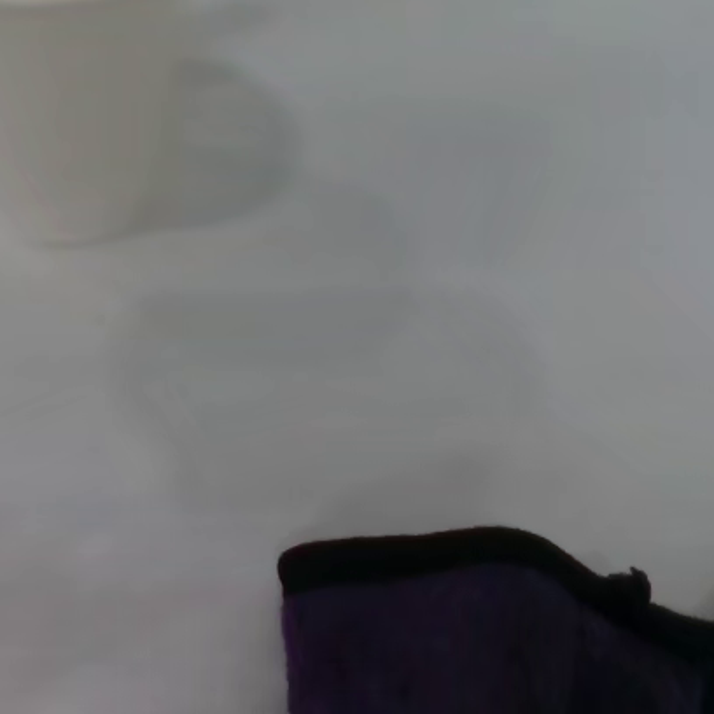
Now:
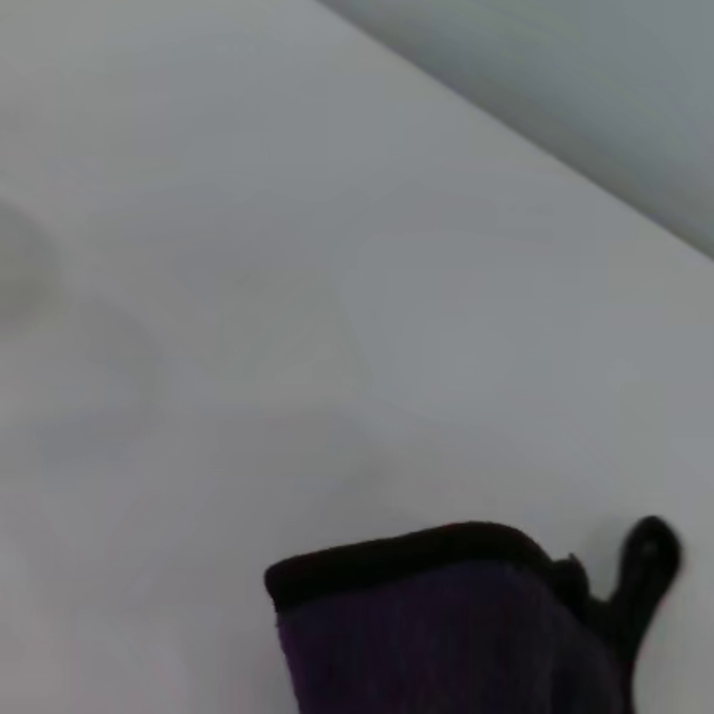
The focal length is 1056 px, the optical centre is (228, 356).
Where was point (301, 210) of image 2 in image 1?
[547, 104]
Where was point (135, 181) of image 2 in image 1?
[368, 72]
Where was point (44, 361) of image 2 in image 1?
[285, 256]
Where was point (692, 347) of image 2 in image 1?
out of view
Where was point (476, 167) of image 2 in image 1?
out of view
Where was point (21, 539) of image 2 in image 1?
[274, 433]
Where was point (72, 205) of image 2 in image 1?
[305, 97]
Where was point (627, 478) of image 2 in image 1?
out of view
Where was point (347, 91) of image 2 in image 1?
out of view
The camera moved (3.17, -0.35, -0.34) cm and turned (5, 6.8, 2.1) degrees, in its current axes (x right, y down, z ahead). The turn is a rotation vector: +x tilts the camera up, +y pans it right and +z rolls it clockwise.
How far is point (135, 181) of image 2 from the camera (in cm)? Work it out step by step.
Same point in image 1: (368, 72)
Lens distortion: small
Corrected for the turn = (368, 72) rotated by (-5, -6.8, -2.1) degrees = (232, 168)
Parallax in x = 232 - 135 = 97 px
Pixels from centre = 232 - 228 = 4 px
Depth = (focal length * move right - pixels from centre * move ahead) / parallax = (1056 * 3.17 - 4 * (-0.34)) / 97 = (3347.52 - (-1.36)) / 97 = 3348.88 / 97 = 34.5 cm
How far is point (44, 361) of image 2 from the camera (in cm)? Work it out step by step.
Same point in image 1: (285, 256)
Lens distortion: small
Corrected for the turn = (285, 256) rotated by (-5, -6.8, -2.1) degrees = (157, 349)
Parallax in x = 157 - 44 = 113 px
Pixels from centre = 157 - 228 = -71 px
Depth = (focal length * move right - pixels from centre * move ahead) / parallax = (1056 * 3.17 - (-71) * (-0.34)) / 113 = (3347.52 - 24.14) / 113 = 3323.38 / 113 = 29.4 cm
